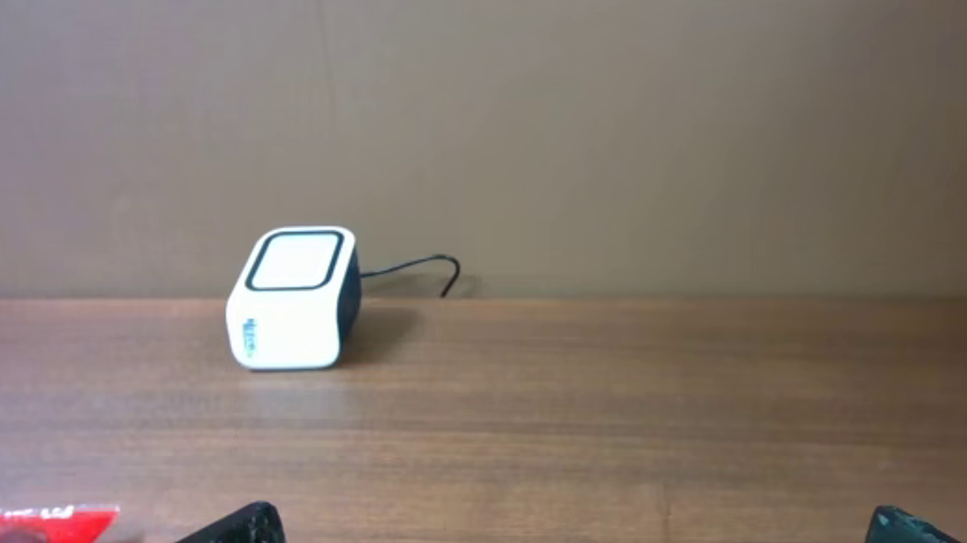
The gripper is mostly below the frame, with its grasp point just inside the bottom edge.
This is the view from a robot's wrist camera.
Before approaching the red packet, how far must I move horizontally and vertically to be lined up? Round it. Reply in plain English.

27cm to the left and 16cm down to line up with the red packet.

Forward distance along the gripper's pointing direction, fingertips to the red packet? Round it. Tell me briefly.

Close to 15cm.

